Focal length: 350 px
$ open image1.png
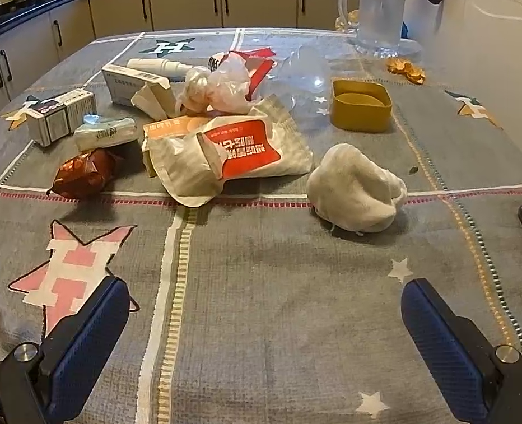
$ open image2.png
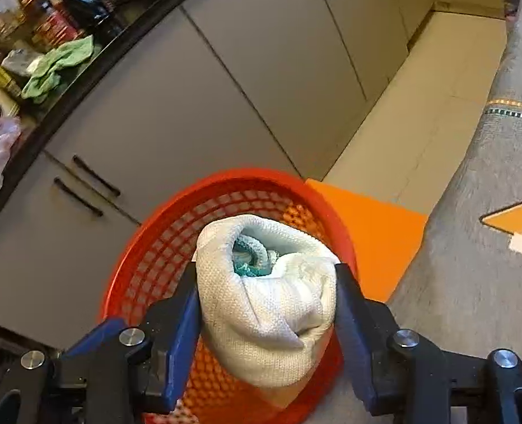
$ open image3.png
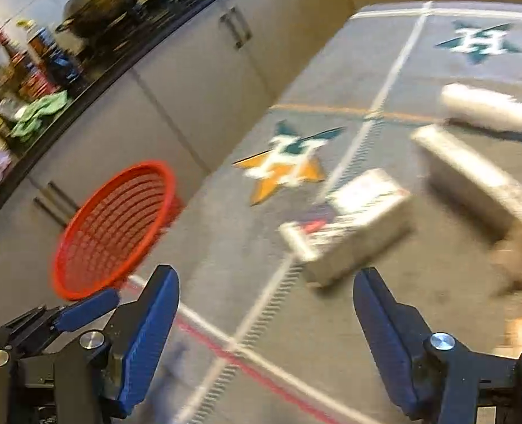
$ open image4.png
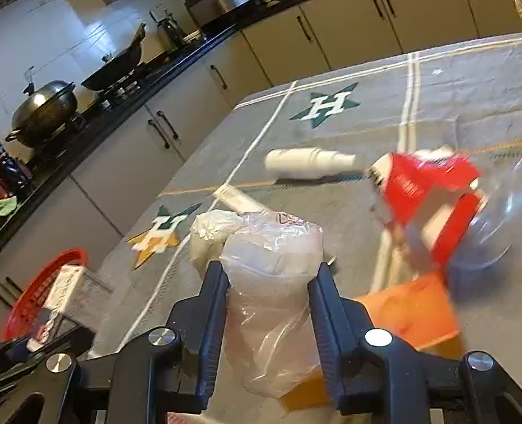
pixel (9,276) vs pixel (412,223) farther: Pixel (9,276).
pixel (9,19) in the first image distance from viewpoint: 34.7 inches.
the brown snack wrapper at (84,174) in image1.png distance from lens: 8.9 inches.
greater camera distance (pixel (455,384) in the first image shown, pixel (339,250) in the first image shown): Pixel (339,250) in the first image shown.
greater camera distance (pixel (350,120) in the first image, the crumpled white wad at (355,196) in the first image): Pixel (350,120) in the first image.
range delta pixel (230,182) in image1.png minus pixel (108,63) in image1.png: -9.0 inches.
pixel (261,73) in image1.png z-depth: 12.0 inches.
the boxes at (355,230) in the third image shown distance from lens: 7.7 inches.
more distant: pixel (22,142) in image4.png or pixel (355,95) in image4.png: Pixel (22,142) in image4.png.
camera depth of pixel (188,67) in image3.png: 37.1 inches.
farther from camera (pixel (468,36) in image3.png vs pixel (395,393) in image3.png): Pixel (468,36) in image3.png.
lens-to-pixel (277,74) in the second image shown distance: 32.4 inches.
